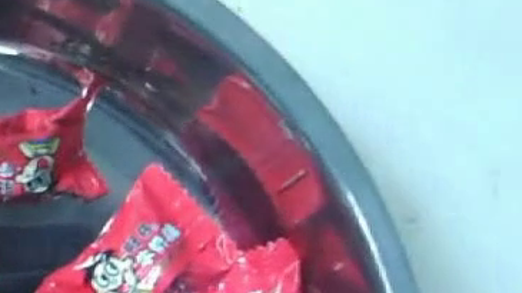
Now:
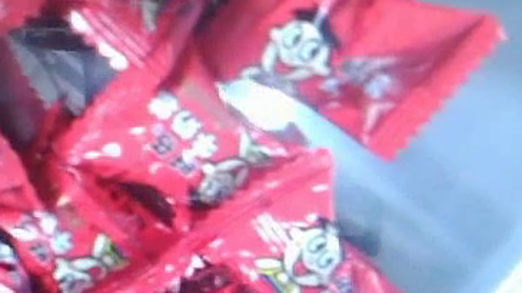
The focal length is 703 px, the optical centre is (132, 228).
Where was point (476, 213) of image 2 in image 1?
out of view
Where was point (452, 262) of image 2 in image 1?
out of view
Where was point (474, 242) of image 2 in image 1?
out of view
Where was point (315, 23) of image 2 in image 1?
out of view
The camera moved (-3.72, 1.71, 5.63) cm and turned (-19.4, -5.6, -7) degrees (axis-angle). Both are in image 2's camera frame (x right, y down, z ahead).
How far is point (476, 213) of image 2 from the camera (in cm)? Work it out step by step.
Match in image 1: out of view, so can't triangulate
Estimated depth ≈ 13.6 cm
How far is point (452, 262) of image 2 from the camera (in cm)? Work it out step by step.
Match in image 1: out of view, so can't triangulate
Estimated depth ≈ 13.9 cm
